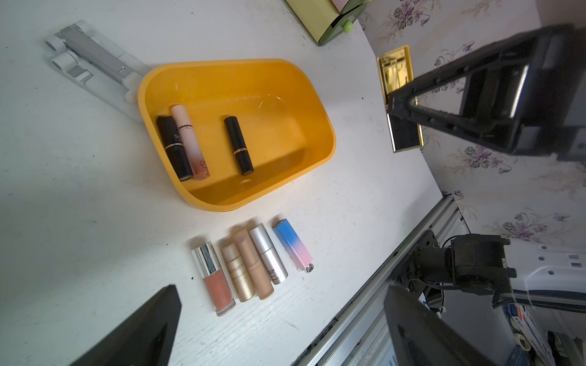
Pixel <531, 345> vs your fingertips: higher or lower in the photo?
Lower.
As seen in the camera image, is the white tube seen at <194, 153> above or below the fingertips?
Above.
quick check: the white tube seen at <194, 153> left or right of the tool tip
Left.
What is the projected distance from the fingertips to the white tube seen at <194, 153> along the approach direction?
About 17.8 centimetres.
